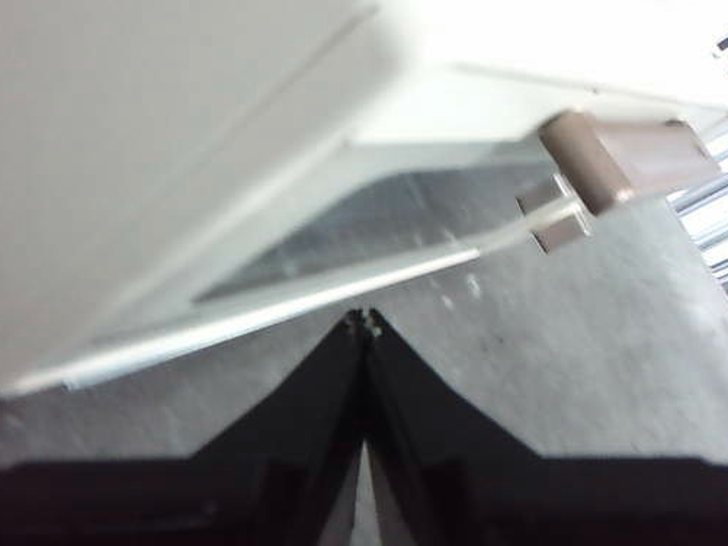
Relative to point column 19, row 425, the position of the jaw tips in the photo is higher.
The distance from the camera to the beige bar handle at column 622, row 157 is 18 cm.
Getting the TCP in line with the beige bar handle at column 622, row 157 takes 7 cm right and 2 cm up.
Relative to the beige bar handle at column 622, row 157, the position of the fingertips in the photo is lower.
